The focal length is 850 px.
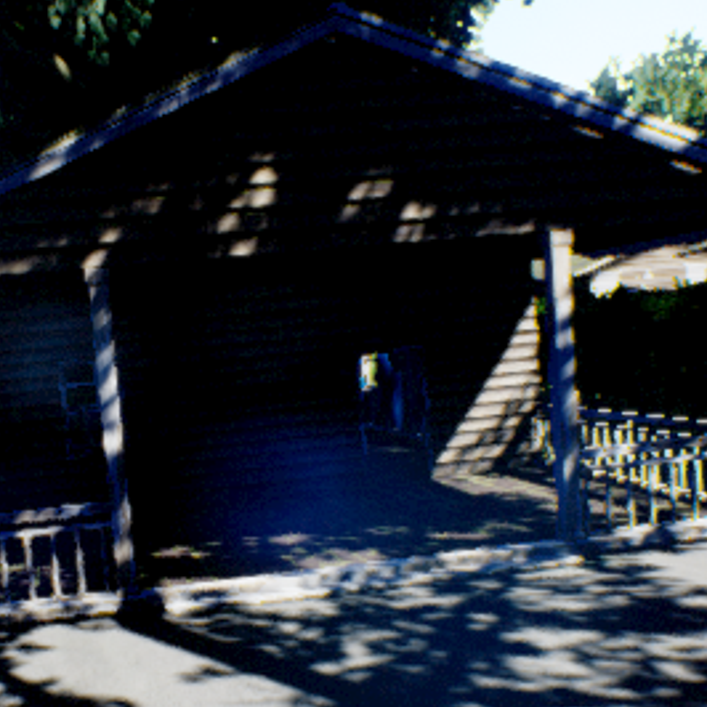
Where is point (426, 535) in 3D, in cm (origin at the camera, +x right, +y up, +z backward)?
(82, -232, -1095)

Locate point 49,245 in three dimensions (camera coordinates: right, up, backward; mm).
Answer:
(-3067, 1074, -8192)

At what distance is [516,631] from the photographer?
7811mm

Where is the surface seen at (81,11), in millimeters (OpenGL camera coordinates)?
(-5520, 6804, -16801)

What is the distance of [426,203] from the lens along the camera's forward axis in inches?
376

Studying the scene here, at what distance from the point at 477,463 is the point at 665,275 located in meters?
38.6

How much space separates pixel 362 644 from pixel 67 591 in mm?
3533

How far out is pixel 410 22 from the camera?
904 inches

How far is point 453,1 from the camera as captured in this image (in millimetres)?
22167

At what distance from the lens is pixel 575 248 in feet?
44.1

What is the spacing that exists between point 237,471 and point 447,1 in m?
13.7

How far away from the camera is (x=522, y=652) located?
7.31 metres

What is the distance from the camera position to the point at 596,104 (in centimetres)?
948

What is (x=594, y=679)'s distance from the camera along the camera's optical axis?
6.77m

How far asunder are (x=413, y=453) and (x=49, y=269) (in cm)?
1102

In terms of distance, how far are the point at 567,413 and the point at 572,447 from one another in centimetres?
39

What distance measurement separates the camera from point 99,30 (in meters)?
18.2
